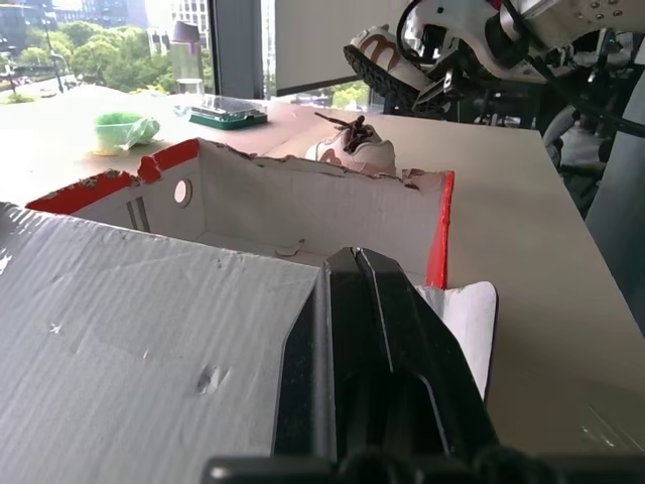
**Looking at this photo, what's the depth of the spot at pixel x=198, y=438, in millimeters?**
97 mm

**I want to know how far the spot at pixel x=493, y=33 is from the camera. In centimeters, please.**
28.8 cm

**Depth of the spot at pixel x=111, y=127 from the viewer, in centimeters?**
49.9 cm

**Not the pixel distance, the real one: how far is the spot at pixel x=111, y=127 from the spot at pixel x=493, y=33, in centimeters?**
44.7 cm

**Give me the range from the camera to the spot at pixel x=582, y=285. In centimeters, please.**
28.7 cm

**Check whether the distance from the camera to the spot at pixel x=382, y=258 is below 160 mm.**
yes

